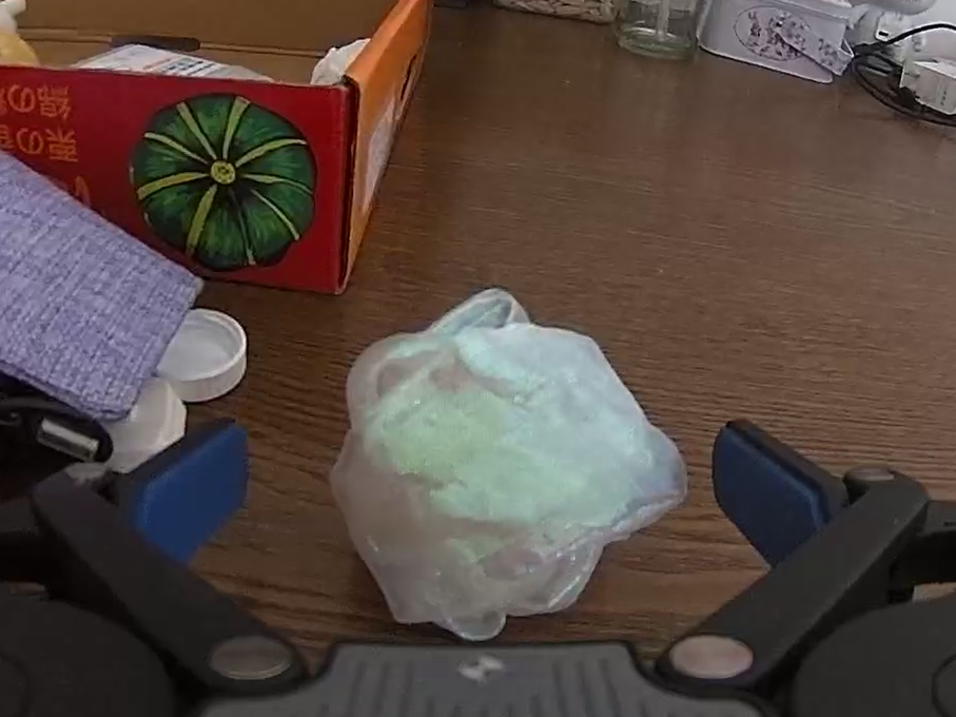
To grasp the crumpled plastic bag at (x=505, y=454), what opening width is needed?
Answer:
Maybe 0.062 m.
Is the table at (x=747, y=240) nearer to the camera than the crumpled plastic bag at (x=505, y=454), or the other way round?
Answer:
Should be the crumpled plastic bag.
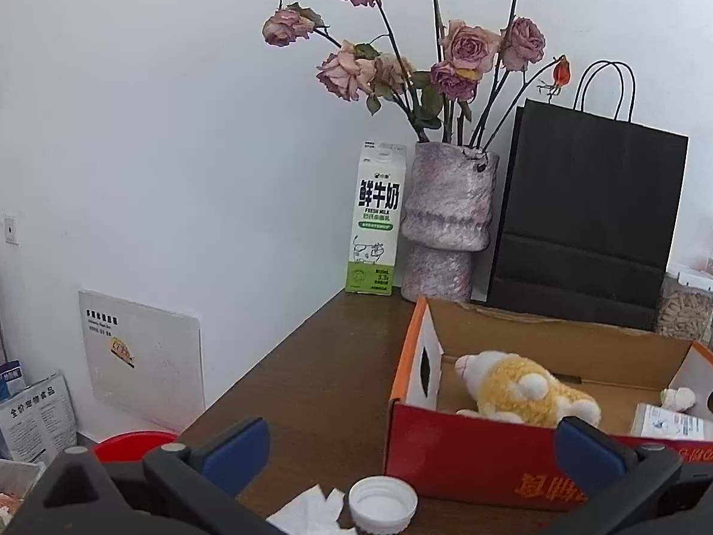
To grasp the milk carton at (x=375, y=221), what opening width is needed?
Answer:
Maybe 0.070 m.
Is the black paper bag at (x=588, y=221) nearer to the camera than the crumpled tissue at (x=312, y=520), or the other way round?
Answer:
Should be the crumpled tissue.
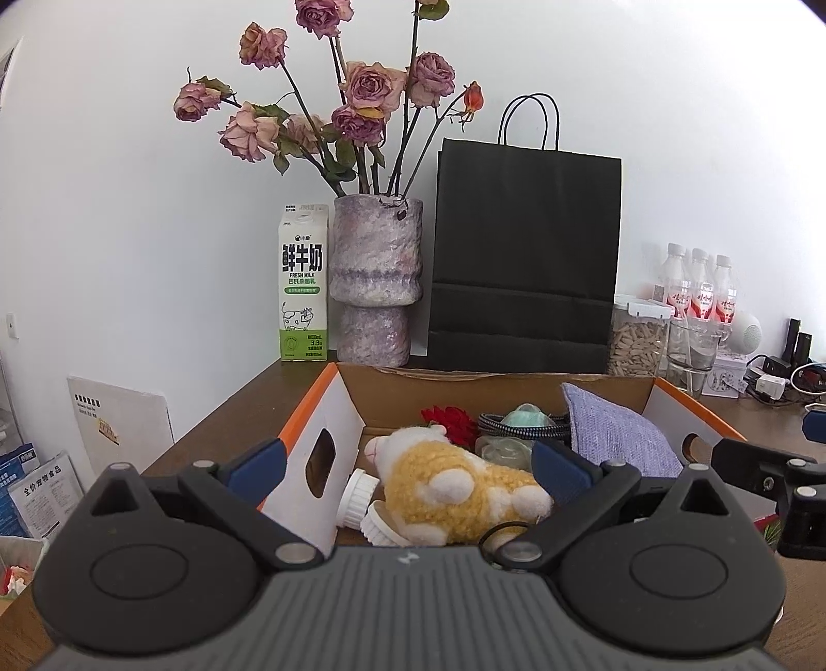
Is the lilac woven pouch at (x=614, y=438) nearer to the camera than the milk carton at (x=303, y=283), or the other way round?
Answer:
Should be the lilac woven pouch.
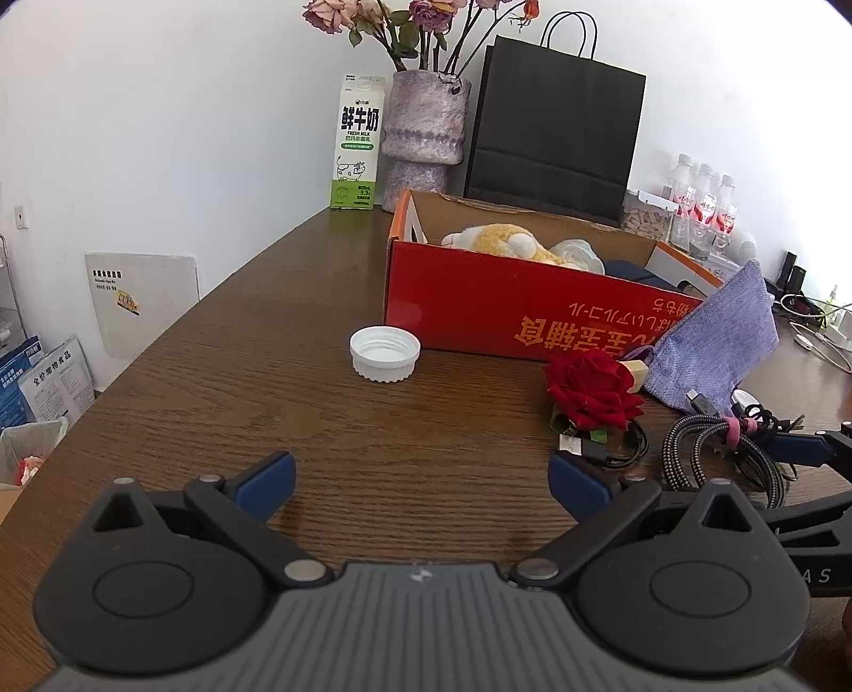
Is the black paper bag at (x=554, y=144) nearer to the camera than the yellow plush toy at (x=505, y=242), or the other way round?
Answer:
Should be the yellow plush toy.
